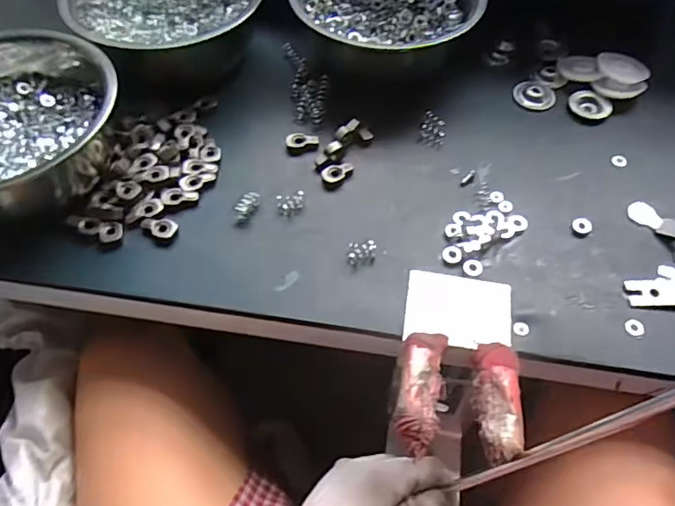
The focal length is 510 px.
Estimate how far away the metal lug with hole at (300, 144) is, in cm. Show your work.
Endpoints: (285, 145), (318, 138)
Actual size ~ 3.1 cm
Size in the image = sqrt((318 - 285)**2 + (145 - 138)**2) = 34 px
Distance from the camera = focal length * actual size / size in the image = 510 * 3.1 / 34 = 46.5 cm
